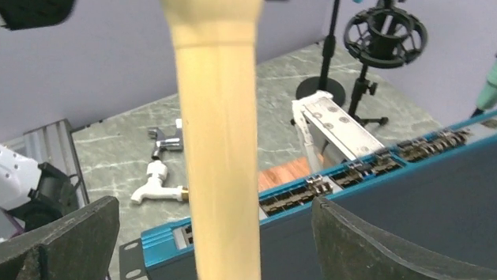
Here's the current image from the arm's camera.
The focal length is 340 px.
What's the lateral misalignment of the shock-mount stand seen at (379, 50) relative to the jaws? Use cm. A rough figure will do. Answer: Relative to the jaws, the side-to-side position of the shock-mount stand seen at (379, 50) is 19 centimeters to the right.
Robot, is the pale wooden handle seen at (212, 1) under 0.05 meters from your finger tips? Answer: No
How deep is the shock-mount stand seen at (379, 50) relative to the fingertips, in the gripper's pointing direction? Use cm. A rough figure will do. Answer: In the pointing direction, the distance still to close between the jaws and the shock-mount stand seen at (379, 50) is 28 centimeters.
